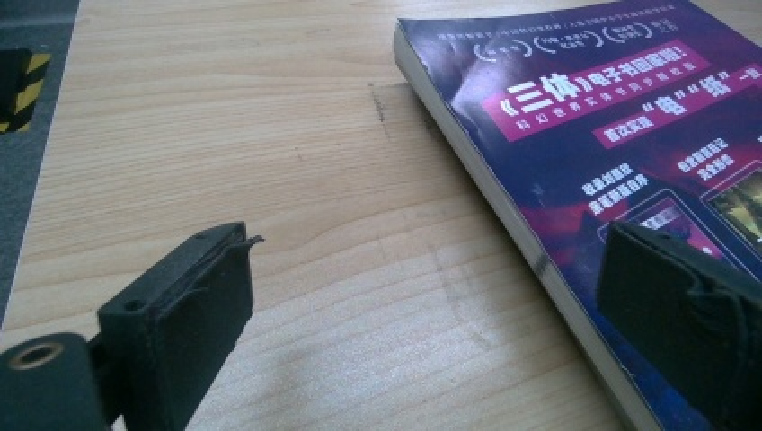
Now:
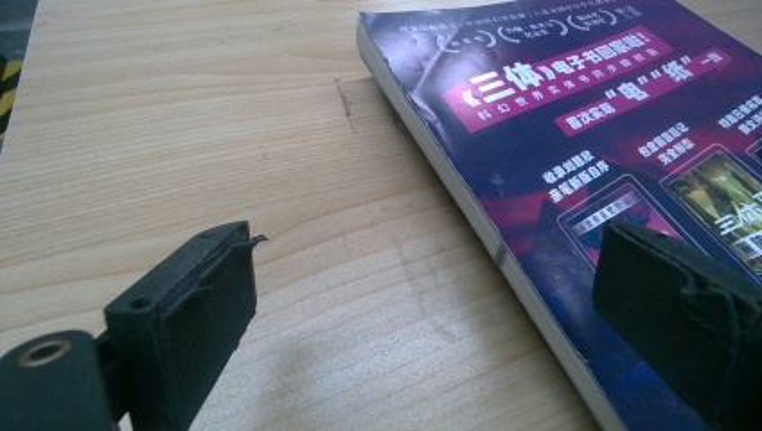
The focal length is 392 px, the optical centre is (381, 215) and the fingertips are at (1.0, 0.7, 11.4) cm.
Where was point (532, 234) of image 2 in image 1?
[574, 245]
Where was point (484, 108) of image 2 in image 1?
[522, 118]
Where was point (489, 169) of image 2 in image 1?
[529, 179]
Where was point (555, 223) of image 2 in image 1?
[595, 235]
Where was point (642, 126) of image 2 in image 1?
[681, 141]
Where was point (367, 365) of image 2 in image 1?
[404, 369]
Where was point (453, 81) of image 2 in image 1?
[491, 90]
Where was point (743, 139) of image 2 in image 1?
out of view
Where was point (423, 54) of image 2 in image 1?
[460, 62]
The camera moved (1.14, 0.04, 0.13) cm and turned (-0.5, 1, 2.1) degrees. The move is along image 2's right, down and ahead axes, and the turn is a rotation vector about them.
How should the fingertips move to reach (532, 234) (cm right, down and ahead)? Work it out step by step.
Same point in image 1: (574, 245)
Lens distortion: small
Without the rotation = (574, 245) rotated by (0.5, -1, -2.1) degrees = (566, 234)
Disparity in x = 566 - 532 = 34 px
Pixels from centre = 566 - 381 = 185 px
Depth = (focal length * move right - pixels from centre * move ahead) / disparity = (392 * 1.14 - 185 * 0.13) / 34 = (446.88 - 24.05) / 34 = 422.83 / 34 = 12.4 cm
Right of the camera = (x - centre x) * depth / focal length = (532 - 381) * 12.4 / 392 = 4.8 cm
Down from the camera = (y - centre y) * depth / focal length = (234 - 215) * 12.4 / 392 = 0.6 cm
From the fingertips = (right, down, depth) - fingertips = (4.8, 0.6, 12.4) - (1.0, 0.7, 11.4) = (3.8, -0.1, 1.0) cm
Is that point where the fingertips would close? maybe
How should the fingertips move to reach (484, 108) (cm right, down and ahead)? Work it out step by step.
Same point in image 1: (522, 118)
Lens distortion: small
Without the rotation = (522, 118) rotated by (0.5, -1, -2.1) degrees = (511, 110)
Disparity in x = 511 - 484 = 27 px
Pixels from centre = 511 - 381 = 130 px
Depth = (focal length * move right - pixels from centre * move ahead) / disparity = (392 * 1.14 - 130 * 0.13) / 27 = (446.88 - 16.9) / 27 = 429.98 / 27 = 15.9 cm
Right of the camera = (x - centre x) * depth / focal length = (484 - 381) * 15.9 / 392 = 4.2 cm
Down from the camera = (y - centre y) * depth / focal length = (108 - 215) * 15.9 / 392 = -4.3 cm
From the fingertips = (right, down, depth) - fingertips = (4.2, -4.3, 15.9) - (1.0, 0.7, 11.4) = (3.2, -5.0, 4.5) cm
Is that point where the fingertips would close? no
